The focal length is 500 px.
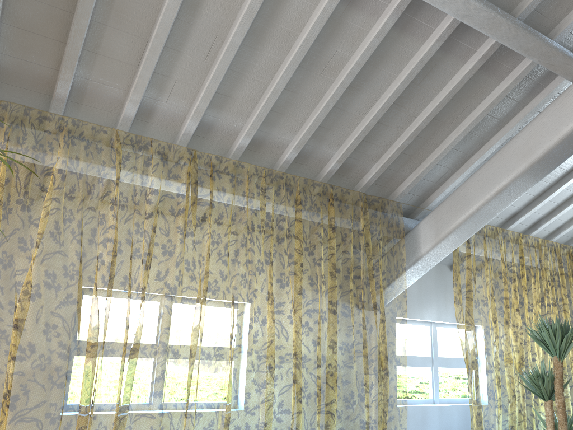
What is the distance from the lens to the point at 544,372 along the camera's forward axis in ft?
12.4

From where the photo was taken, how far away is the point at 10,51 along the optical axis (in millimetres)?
2908

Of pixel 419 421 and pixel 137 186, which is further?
pixel 137 186

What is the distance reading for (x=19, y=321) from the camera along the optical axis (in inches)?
491

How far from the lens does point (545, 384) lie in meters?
3.67

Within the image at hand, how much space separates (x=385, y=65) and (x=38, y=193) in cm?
752

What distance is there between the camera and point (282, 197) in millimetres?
9416

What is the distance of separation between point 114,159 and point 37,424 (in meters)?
4.50

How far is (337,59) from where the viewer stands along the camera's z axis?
134 inches

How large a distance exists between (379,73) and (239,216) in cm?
624

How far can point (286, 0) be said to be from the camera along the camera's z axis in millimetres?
2996

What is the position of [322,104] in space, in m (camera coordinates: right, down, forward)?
(0.26, -0.80, 3.63)

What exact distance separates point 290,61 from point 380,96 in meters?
0.84

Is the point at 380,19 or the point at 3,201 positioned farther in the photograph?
the point at 3,201

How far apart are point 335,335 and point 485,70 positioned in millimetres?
9841

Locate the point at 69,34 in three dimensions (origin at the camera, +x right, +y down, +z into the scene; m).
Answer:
(-1.25, -1.04, 2.85)

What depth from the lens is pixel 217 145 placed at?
150 inches

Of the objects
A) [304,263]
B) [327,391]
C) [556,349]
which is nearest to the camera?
[556,349]

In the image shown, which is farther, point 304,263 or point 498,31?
point 304,263

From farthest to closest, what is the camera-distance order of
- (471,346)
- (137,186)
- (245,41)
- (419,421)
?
(471,346), (137,186), (419,421), (245,41)

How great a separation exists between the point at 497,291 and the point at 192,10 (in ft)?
33.6

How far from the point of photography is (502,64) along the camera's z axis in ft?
12.3

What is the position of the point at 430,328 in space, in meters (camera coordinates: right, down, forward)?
(1.72, 1.36, 5.91)
